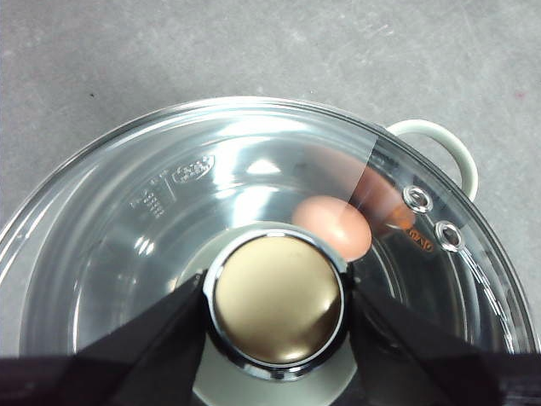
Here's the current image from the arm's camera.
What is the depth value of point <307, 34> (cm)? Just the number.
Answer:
40.7
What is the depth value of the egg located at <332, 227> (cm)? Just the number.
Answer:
24.2
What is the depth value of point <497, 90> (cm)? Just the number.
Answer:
41.6
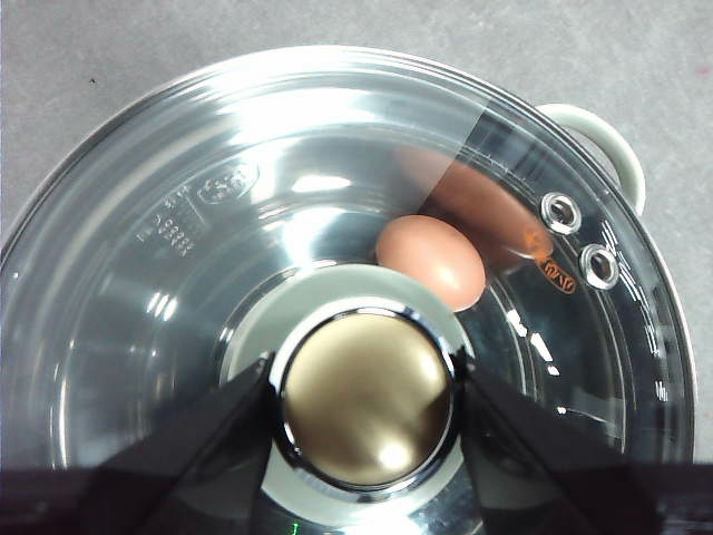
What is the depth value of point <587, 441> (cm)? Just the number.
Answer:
8.7
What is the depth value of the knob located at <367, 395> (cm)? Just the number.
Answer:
11.1
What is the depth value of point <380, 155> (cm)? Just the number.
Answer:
20.8
